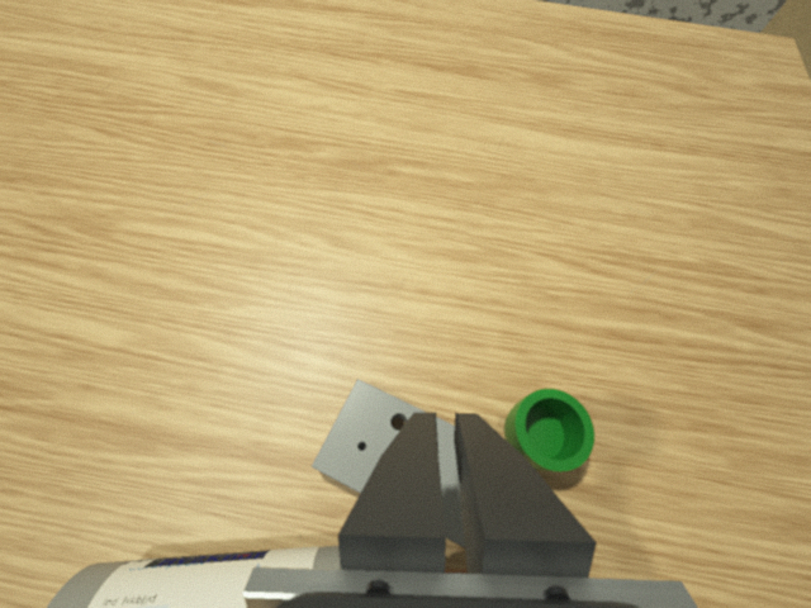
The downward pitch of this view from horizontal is 66 deg.
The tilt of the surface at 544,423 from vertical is 90 deg.
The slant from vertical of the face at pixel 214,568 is 25 deg.
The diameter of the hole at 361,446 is 0.5 centimeters.
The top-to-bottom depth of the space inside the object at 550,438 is 2.3 centimeters.
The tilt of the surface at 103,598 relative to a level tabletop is 43 deg.
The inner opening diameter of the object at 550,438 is 3.0 centimeters.
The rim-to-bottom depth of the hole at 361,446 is 0.9 centimeters.
